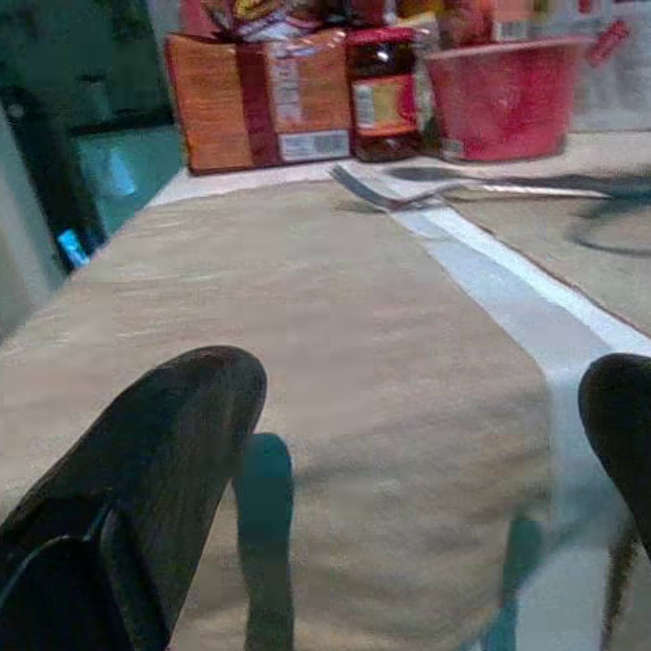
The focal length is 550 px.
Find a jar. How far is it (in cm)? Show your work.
Location: (387, 134)
Edges: (352, 96), (413, 92)
Size in the image = √((413 − 352)² + (96 − 92)²) = 61 px
Actual size ≈ 5.2 cm
Distance from the camera = focal length × actual size / size in the image = 550 × 5.2 / 61 = 46.9 cm
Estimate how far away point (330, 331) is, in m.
0.184
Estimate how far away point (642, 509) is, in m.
0.085
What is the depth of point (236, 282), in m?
0.239
